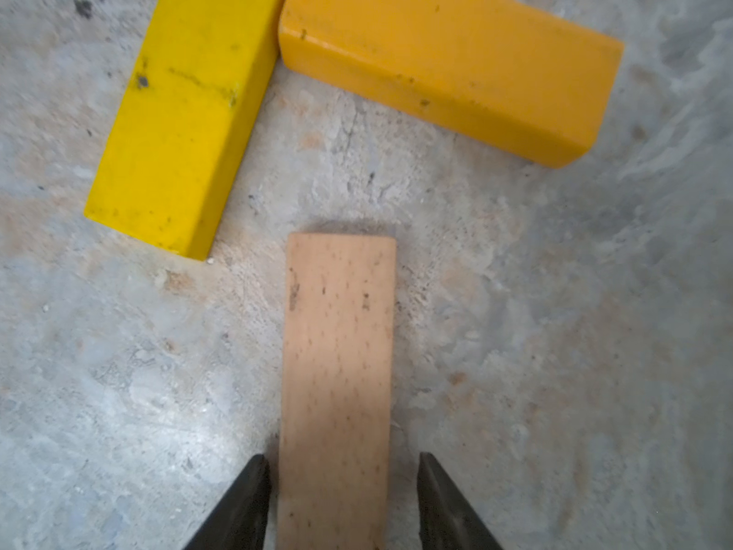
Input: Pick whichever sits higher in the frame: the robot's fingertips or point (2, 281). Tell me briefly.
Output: In the frame, point (2, 281) appears higher than the robot's fingertips.
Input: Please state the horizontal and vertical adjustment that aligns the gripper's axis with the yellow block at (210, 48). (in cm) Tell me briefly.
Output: It's 3.5 cm left and 10.5 cm up.
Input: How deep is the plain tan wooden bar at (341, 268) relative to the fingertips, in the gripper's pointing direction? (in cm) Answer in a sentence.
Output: The gripper's remaining advance to be level with the plain tan wooden bar at (341, 268) is 1.4 cm.
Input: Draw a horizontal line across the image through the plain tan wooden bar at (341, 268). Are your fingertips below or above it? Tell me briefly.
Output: In the image, the fingertips are below the plain tan wooden bar at (341, 268).
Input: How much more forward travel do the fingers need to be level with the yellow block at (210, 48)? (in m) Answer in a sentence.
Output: Along the gripper's pointing direction, the yellow block at (210, 48) lies ahead of the fingertips by 0.038 m.
